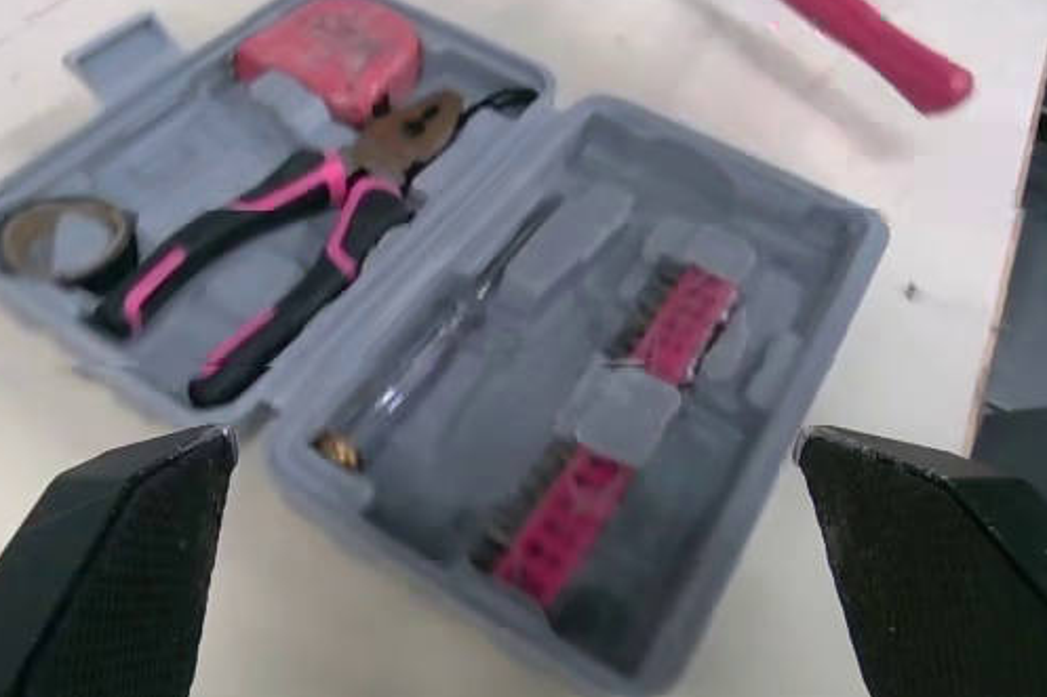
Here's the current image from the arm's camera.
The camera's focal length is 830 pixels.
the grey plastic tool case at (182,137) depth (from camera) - 28.9 centimeters.
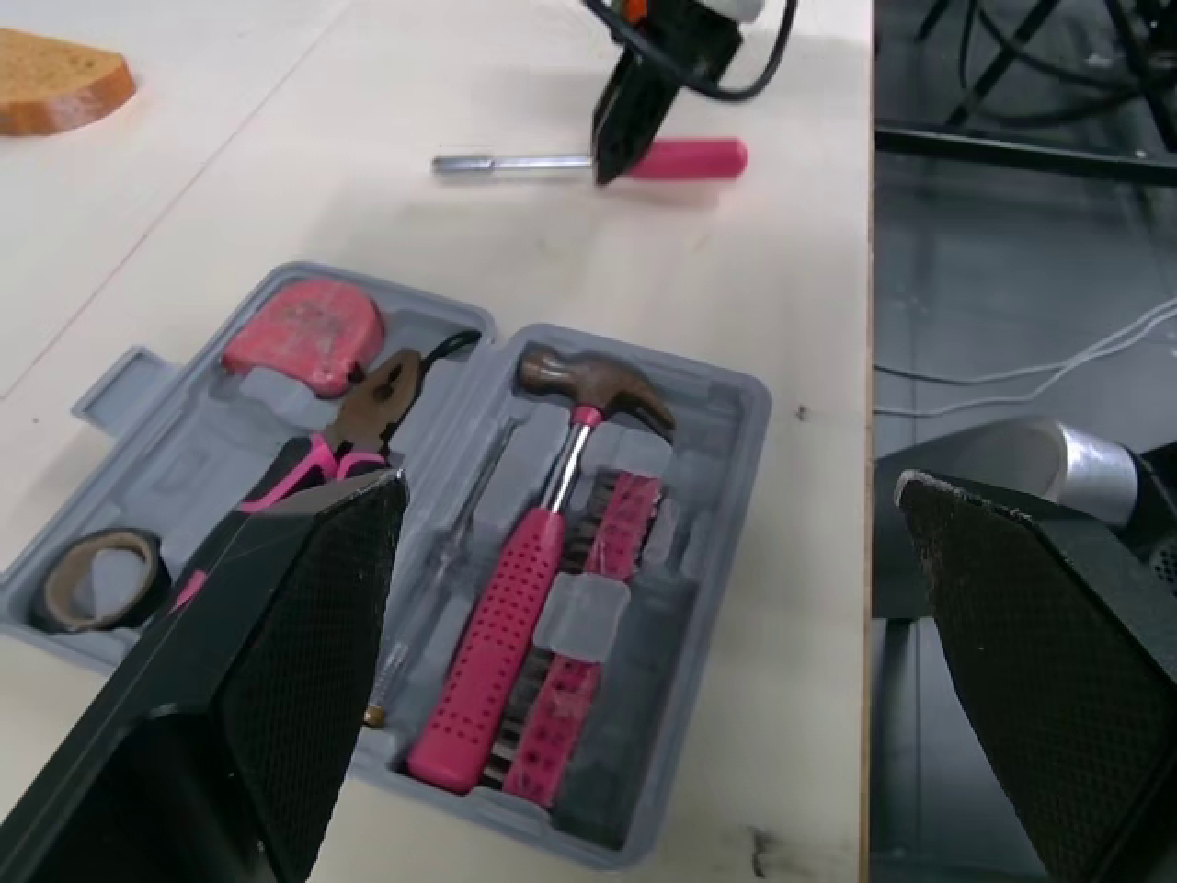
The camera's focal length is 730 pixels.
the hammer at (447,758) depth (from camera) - 22.5 centimeters.
